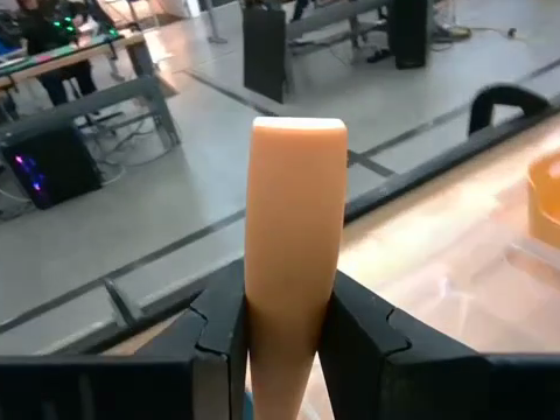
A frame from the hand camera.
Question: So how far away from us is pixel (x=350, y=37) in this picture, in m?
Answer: 3.949 metres

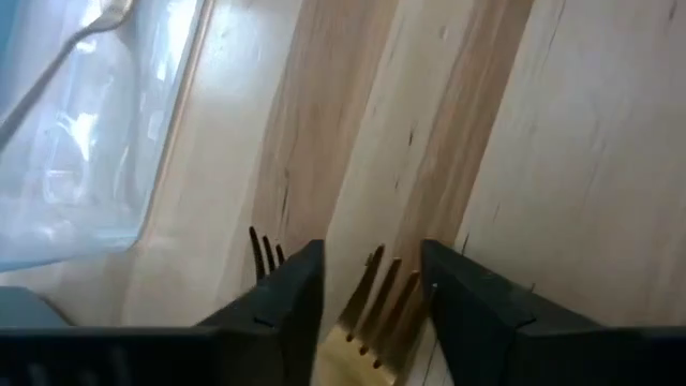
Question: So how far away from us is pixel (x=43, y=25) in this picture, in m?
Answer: 0.256 metres

